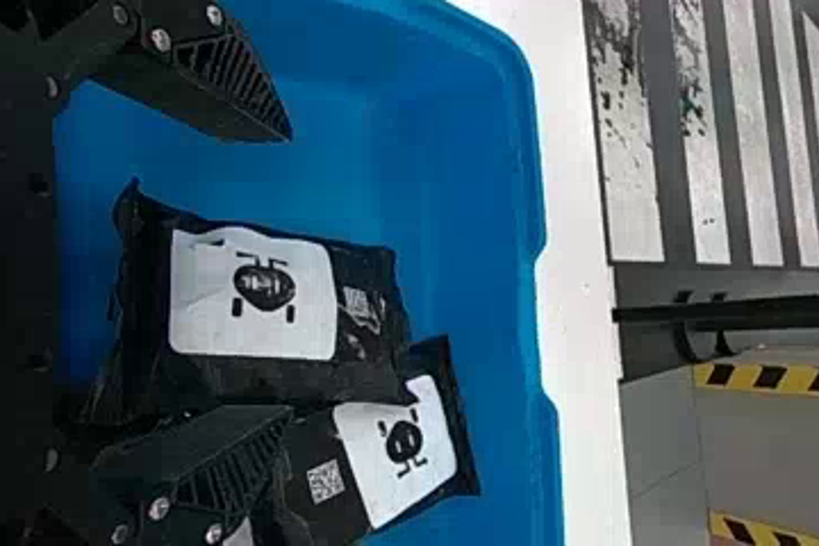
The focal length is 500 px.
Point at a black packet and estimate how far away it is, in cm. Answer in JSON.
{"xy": [262, 312], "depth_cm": 18.9}
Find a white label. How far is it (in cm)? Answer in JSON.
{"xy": [251, 280], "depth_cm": 18.8}
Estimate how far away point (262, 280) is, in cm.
19.2
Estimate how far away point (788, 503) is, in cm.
188.1
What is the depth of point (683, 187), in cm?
228.3
